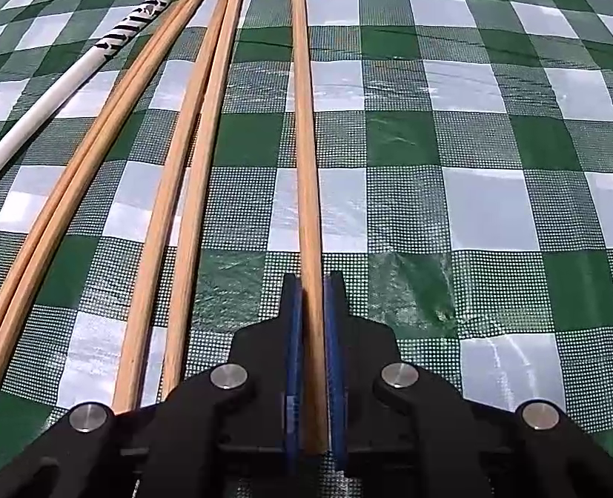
From the viewpoint of this photo, the spot at (262,351) is 9.5 centimetres away.
A straight line from the spot at (496,387) to the spot at (197,52) would be 18.3 centimetres long.
Between the spot at (197,52) and the spot at (496,387), the one that comes first in depth is the spot at (496,387).
The image puts the spot at (81,308) at a depth of 13.4 centimetres.
